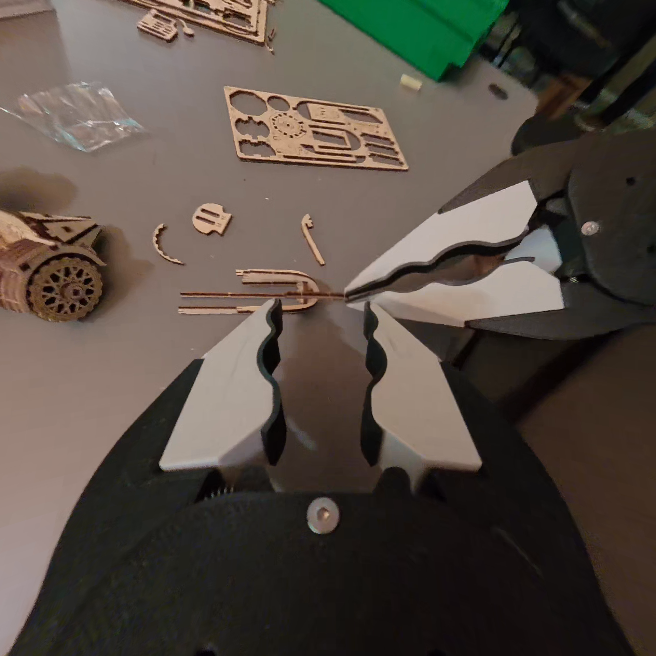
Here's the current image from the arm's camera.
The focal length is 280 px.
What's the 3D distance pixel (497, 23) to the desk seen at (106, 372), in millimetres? ~2754 millimetres.
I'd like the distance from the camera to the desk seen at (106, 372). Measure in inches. ~5.7 inches.
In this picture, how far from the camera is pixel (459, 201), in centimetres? ~13.9 centimetres.
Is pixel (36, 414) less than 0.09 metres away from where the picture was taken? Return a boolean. False
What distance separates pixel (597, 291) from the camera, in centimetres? ~11.9 centimetres.
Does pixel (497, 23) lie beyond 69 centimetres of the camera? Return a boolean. True
